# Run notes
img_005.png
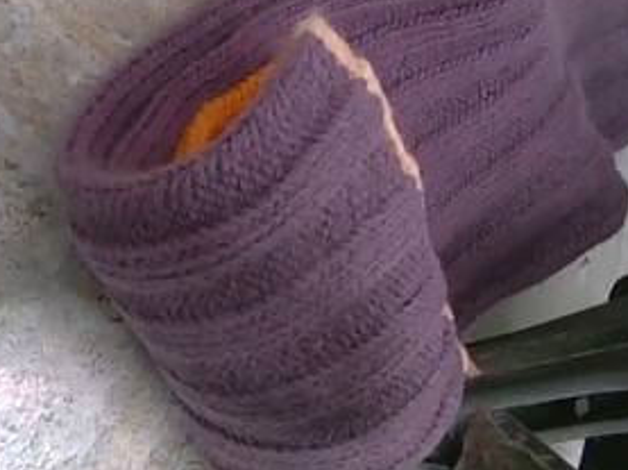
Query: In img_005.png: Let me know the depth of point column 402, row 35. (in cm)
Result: 13.7
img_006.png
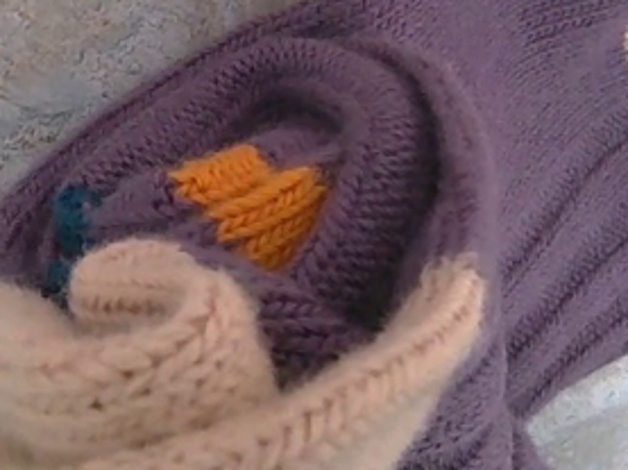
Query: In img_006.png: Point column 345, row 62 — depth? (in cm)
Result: 9.8
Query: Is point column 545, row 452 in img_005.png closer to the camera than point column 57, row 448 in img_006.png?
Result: No
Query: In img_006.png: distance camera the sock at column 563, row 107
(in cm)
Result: 12.9
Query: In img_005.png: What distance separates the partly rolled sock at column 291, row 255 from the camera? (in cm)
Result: 9.6
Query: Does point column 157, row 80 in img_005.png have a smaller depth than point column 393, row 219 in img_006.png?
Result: No
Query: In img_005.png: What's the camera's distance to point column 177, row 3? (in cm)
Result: 11.8
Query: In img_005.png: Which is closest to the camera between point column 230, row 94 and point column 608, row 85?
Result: point column 230, row 94
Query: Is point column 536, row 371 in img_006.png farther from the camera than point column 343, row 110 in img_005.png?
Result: Yes
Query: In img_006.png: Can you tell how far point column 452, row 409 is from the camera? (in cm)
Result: 10.3
